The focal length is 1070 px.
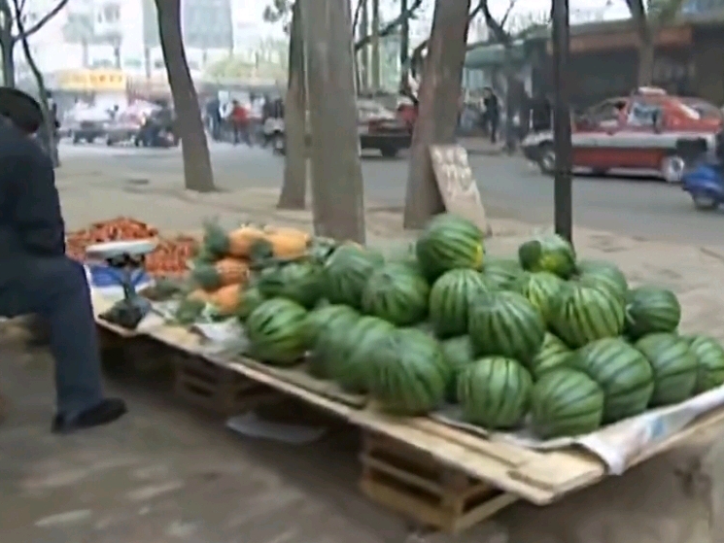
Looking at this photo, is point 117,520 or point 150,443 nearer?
point 117,520

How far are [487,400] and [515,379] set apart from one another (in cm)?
14

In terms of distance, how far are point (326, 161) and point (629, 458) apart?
4.87 m

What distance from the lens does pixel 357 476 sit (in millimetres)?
4109

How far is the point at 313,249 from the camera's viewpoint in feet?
17.0

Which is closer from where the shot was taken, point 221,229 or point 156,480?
point 156,480

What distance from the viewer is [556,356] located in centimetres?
385

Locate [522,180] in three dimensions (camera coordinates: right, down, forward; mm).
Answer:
(2905, -1655, 19441)

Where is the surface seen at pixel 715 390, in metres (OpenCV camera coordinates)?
(1.30, 0.44, 3.95)

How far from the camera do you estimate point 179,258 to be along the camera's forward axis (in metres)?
6.24

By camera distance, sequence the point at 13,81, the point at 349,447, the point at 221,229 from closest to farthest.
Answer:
the point at 349,447, the point at 221,229, the point at 13,81

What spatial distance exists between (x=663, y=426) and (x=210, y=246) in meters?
2.66

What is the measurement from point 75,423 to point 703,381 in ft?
8.42

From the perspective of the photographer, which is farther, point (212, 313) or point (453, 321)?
point (212, 313)

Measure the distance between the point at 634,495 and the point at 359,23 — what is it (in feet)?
95.5

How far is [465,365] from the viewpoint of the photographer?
3709 millimetres

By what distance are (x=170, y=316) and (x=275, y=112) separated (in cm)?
3039

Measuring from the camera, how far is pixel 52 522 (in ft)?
12.1

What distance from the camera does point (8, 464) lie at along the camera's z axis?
13.9 ft

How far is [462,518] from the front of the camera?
347 centimetres

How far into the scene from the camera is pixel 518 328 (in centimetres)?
371

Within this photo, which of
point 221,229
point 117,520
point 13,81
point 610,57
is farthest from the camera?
point 610,57

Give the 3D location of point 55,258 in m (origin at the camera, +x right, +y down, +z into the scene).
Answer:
(-1.30, -0.05, 4.53)
